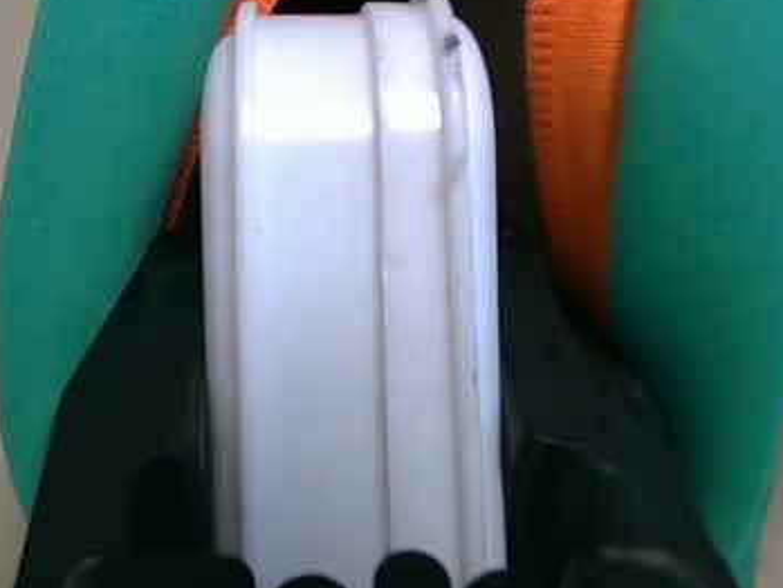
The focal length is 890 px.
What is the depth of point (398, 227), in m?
0.08
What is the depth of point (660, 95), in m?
0.09
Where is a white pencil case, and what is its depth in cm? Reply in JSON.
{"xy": [360, 313], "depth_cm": 8.3}
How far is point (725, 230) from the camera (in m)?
0.09
